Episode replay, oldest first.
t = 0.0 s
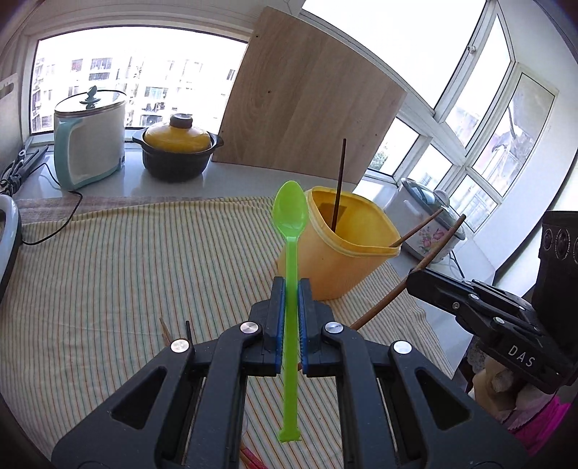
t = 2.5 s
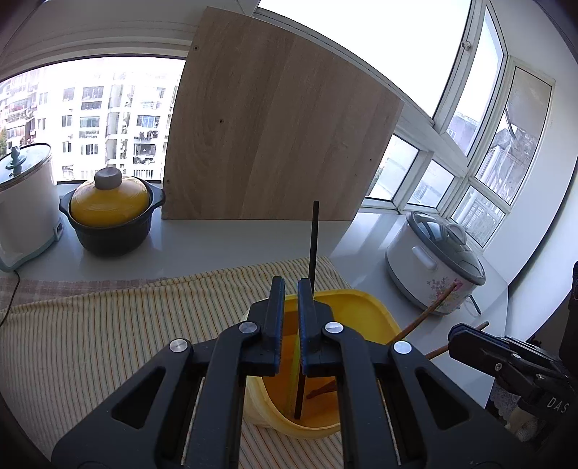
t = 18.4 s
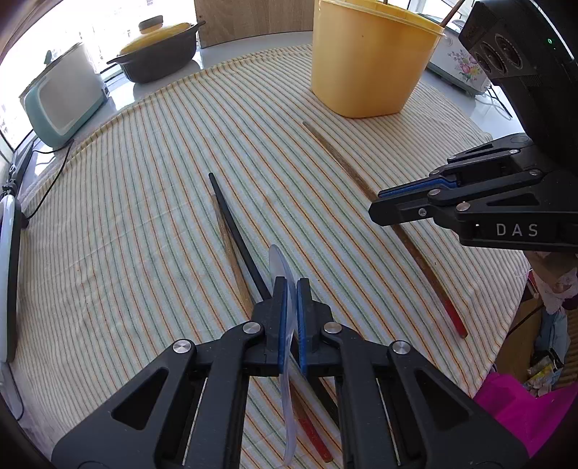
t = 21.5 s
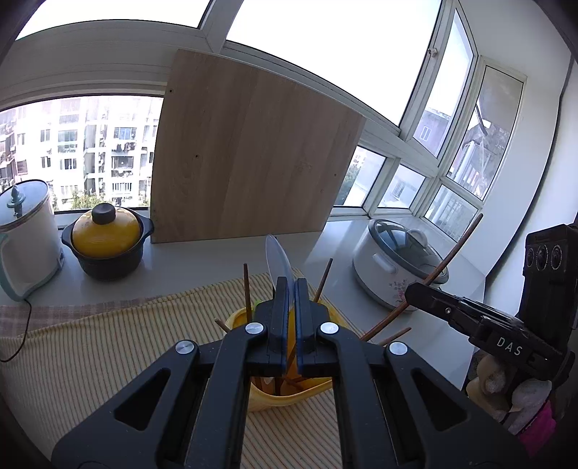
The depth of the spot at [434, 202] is 1.471 meters.
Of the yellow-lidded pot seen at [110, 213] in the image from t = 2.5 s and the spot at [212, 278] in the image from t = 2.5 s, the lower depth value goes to the yellow-lidded pot seen at [110, 213] in the image from t = 2.5 s.
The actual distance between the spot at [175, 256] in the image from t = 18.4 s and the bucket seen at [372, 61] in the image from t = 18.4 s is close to 0.240 meters.
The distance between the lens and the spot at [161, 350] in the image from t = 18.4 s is 0.119 meters.
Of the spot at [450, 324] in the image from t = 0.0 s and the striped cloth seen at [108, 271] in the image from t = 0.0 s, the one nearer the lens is the striped cloth seen at [108, 271] in the image from t = 0.0 s.
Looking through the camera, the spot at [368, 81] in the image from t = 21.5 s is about 0.645 meters away.
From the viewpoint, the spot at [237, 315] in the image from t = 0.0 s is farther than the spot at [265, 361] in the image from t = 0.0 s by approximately 0.203 meters.
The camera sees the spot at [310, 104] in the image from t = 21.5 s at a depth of 0.475 meters.
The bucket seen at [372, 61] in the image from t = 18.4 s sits 0.154 meters from the camera.
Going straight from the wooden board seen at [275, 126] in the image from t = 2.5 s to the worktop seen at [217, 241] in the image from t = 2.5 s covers 0.249 meters.
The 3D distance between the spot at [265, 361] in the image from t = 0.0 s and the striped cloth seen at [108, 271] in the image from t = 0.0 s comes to 0.278 meters.
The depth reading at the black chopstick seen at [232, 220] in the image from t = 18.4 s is 0.163 meters.
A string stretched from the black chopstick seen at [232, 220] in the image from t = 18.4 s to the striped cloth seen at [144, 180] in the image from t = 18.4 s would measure 0.104 meters.
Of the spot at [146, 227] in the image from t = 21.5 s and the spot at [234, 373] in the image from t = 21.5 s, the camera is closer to the spot at [234, 373] in the image from t = 21.5 s.
